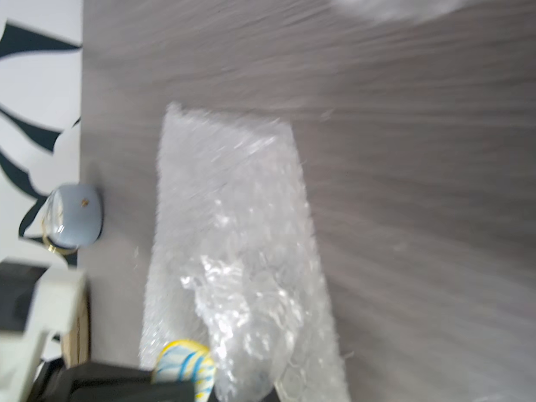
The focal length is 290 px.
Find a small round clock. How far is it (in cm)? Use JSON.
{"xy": [72, 217], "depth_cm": 39.8}
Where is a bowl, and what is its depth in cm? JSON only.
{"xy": [183, 361], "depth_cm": 21.4}
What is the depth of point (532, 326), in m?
0.105
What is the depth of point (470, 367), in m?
0.119
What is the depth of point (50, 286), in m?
0.155
